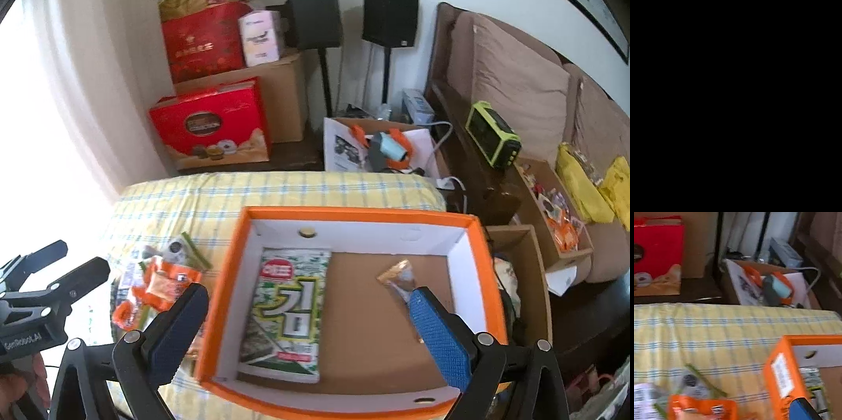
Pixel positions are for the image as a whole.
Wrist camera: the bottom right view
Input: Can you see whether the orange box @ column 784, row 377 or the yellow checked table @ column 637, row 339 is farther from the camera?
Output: the yellow checked table
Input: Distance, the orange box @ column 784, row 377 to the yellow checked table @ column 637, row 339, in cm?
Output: around 21 cm
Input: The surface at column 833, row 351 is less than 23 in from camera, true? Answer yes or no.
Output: yes
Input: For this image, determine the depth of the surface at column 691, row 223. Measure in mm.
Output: around 598 mm
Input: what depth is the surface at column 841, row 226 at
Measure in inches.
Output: around 33 in
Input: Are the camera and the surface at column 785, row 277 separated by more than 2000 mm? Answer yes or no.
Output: no
